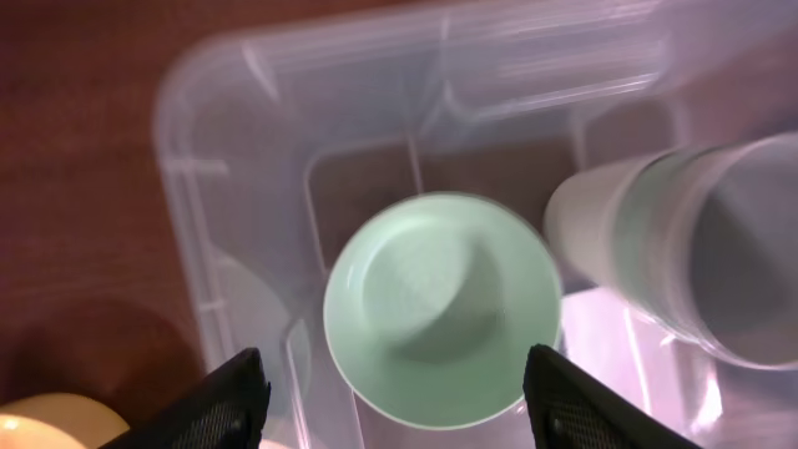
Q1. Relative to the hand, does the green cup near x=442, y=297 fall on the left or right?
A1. Right.

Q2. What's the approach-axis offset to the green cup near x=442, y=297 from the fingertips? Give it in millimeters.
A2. 135 mm.

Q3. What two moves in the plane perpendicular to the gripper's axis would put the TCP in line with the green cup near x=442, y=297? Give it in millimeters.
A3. 26 mm to the right, 78 mm down.

